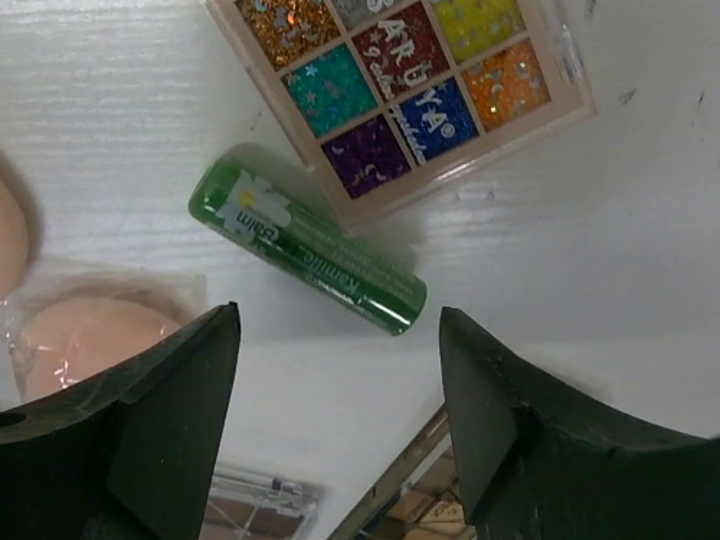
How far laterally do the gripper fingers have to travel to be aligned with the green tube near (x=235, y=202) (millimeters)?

24 millimeters to the left, roughly.

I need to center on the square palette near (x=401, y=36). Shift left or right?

That's right.

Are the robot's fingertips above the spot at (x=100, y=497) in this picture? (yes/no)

Yes.

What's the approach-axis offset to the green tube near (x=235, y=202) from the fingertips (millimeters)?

16 millimeters.

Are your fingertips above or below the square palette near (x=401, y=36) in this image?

In the image, the fingertips are below the square palette near (x=401, y=36).

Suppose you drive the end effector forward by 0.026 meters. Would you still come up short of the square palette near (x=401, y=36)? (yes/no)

Yes.

